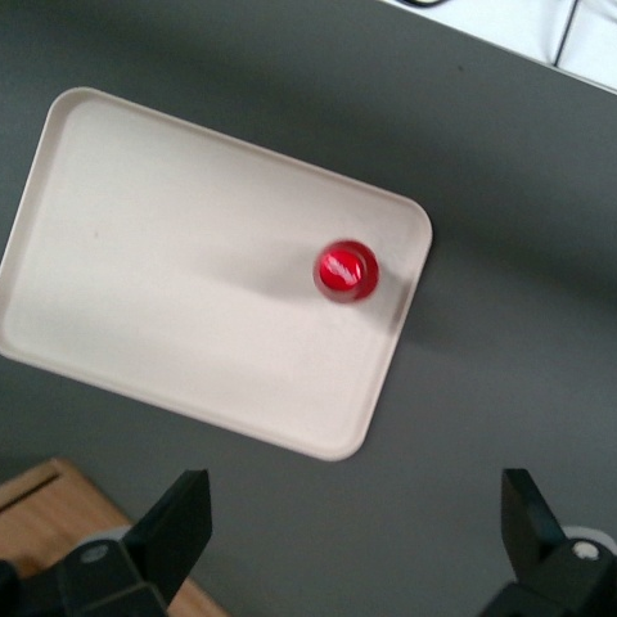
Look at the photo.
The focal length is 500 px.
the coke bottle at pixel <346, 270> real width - 48mm
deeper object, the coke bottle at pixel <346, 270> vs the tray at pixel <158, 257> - the tray
